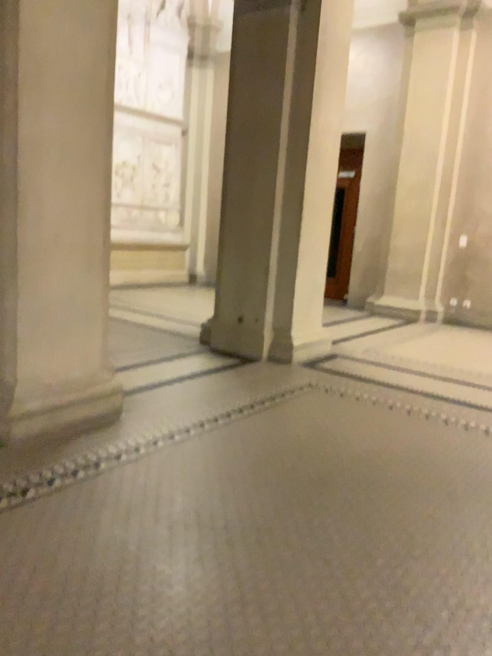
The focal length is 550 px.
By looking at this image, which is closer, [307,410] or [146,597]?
[146,597]

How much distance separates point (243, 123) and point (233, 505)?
3553mm

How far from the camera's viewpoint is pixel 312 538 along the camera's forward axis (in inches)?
81.8

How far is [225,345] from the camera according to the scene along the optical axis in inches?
195

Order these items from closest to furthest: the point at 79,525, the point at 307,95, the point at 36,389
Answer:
the point at 79,525
the point at 36,389
the point at 307,95

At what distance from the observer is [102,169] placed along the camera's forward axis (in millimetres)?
3033

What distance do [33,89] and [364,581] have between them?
2.58 meters

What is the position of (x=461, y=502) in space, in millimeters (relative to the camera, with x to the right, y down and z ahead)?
(964, 809, 2455)

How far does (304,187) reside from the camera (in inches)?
187

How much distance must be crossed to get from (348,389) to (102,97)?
2.49m

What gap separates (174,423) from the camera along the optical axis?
3117 millimetres

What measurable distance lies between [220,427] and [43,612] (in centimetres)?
157

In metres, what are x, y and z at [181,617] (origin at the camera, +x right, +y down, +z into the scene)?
(-0.18, 0.87, 1.61)

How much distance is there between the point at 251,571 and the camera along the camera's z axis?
6.07 feet

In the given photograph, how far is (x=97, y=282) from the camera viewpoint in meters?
3.14

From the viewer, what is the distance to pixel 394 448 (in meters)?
2.99

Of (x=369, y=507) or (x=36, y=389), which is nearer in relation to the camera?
(x=369, y=507)

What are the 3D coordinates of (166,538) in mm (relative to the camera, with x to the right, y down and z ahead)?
(-285, 790, 2002)

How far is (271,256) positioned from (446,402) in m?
1.94

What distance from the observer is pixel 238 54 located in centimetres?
477

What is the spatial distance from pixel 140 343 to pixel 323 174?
2196mm

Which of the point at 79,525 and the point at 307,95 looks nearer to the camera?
the point at 79,525

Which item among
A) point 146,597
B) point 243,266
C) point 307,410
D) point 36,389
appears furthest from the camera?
point 243,266
